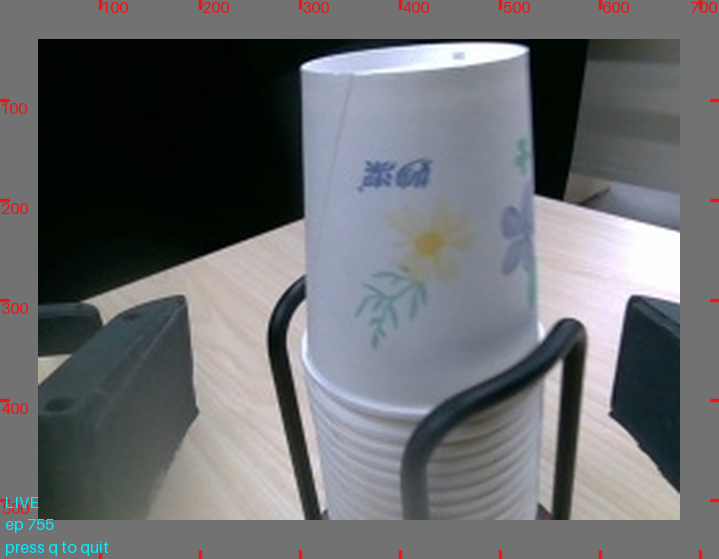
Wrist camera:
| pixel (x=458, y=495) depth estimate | 6 inches. |
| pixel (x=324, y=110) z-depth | 5 inches. |
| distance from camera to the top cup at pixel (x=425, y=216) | 5 inches. |
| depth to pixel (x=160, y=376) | 3 inches. |
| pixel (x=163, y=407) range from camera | 3 inches. |
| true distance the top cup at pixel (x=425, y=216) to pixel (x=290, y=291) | 3 inches. |
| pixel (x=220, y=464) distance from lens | 11 inches. |
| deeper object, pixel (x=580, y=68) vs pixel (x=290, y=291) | Pixel (x=580, y=68). |
